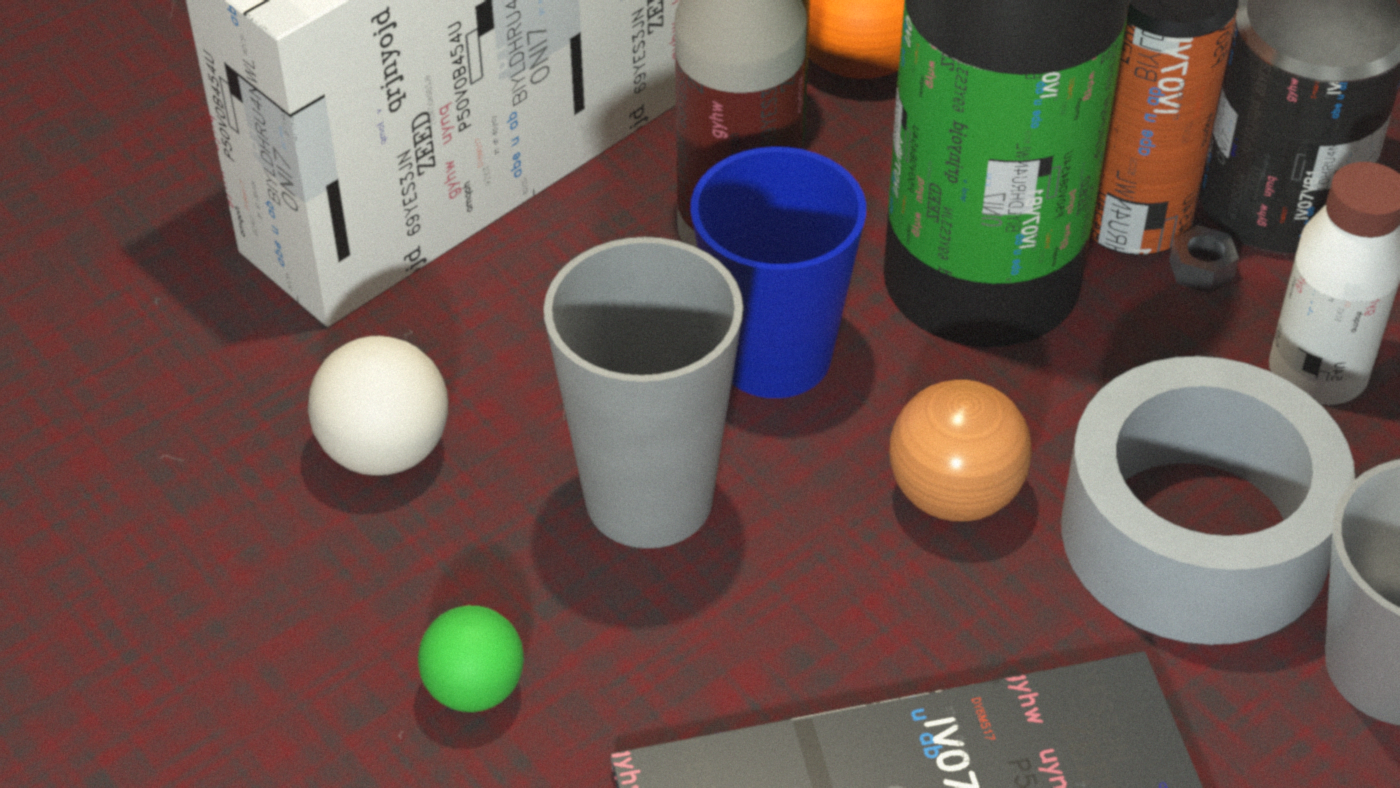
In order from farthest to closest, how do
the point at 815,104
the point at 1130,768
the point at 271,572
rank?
the point at 815,104, the point at 271,572, the point at 1130,768

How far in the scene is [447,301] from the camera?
1051 millimetres

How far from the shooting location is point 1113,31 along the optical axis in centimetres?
92.2

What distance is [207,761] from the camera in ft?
2.93

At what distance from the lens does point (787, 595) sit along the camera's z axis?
0.94 meters

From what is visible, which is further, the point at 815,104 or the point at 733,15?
the point at 815,104

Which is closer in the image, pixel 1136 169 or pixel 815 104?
pixel 1136 169

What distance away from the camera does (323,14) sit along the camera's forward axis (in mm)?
929

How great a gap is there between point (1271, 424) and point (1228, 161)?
0.490 feet

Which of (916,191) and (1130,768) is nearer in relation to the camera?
(1130,768)

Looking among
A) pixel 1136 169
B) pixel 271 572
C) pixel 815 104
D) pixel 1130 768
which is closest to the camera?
pixel 1130 768

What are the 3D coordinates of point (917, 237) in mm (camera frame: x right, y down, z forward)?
(92, -66, 1004)

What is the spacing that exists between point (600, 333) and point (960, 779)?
223 millimetres

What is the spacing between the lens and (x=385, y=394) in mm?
946

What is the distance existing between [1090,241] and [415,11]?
1.059 feet

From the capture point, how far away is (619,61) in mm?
1084

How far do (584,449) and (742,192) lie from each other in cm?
14.2

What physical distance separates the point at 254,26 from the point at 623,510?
0.24 m

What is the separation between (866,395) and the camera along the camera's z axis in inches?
39.93

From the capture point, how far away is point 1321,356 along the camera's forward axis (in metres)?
0.99

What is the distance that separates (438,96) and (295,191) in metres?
0.07

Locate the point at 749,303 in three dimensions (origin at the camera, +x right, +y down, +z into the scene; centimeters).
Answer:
(2.0, -3.7, 96.2)

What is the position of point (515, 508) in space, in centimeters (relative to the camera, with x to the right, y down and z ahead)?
(-7.5, 4.7, 97.4)
